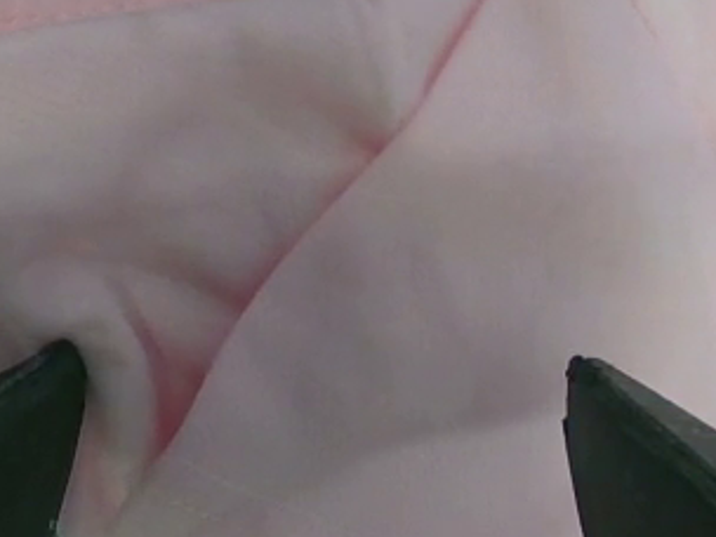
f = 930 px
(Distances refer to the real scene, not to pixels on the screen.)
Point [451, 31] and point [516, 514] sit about 3.7 inches from each other.
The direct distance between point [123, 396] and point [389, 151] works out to 2.4 inches.
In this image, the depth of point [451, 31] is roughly 6.3 inches.
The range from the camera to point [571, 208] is 6.8 inches.
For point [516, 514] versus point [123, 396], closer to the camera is point [123, 396].
